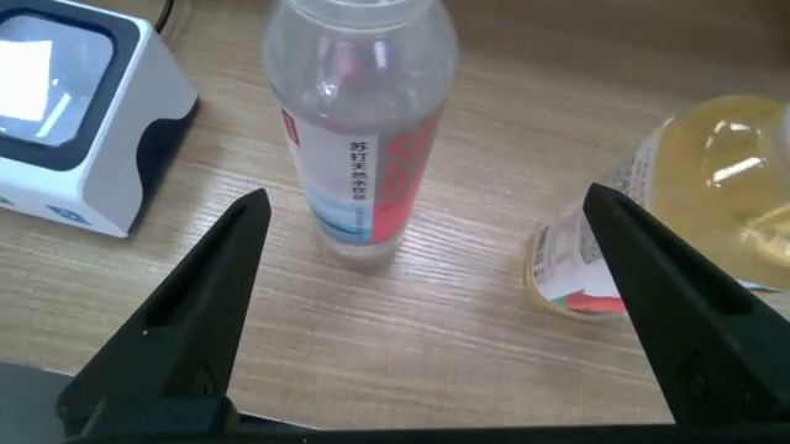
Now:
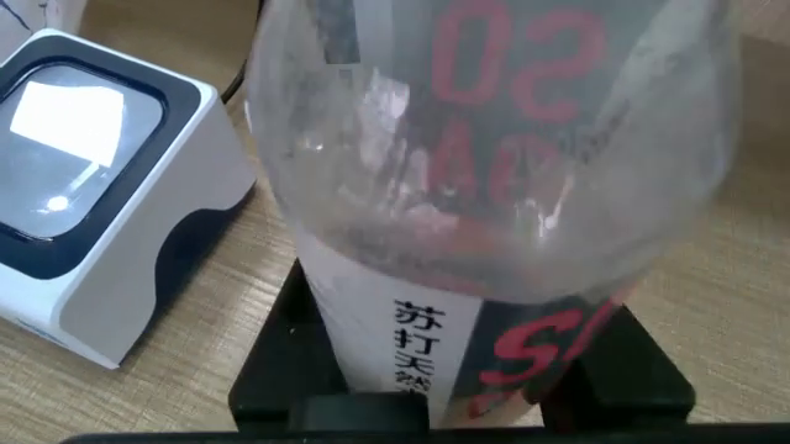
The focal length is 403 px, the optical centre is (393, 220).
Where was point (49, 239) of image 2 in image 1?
[58, 145]
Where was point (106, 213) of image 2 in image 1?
[93, 124]
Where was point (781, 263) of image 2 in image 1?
[604, 112]
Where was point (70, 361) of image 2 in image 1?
[92, 239]
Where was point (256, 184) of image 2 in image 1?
[199, 98]
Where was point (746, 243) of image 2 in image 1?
[580, 100]
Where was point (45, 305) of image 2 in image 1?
[69, 187]
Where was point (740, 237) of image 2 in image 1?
[576, 96]
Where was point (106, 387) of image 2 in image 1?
[122, 250]
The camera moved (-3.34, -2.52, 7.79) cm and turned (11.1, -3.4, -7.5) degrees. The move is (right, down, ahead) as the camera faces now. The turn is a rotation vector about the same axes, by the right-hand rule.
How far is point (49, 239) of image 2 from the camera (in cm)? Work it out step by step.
Same point in image 1: (58, 145)
Lens distortion: small
Corrected for the turn = (58, 145) rotated by (-11.1, 3.4, 7.5) degrees = (111, 187)
Disparity in x = 111 - 49 = 62 px
Pixels from centre = 111 - 393 = -282 px
Depth = (focal length · move right - pixels from centre · move ahead) / disparity = (403 · (-3.34) - (-282) · 7.79) / 62 = (-1346.02 - (-2196.78)) / 62 = 850.76 / 62 = 13.7 cm
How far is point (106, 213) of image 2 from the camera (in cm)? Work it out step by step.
Same point in image 1: (93, 124)
Lens distortion: small
Corrected for the turn = (93, 124) rotated by (-11.1, 3.4, 7.5) degrees = (147, 172)
Disparity in x = 147 - 106 = 41 px
Pixels from centre = 147 - 393 = -246 px
Depth = (focal length · move right - pixels from centre · move ahead) / disparity = (403 · (-3.34) - (-246) · 7.79) / 41 = (-1346.02 - (-1916.34)) / 41 = 570.32 / 41 = 13.9 cm
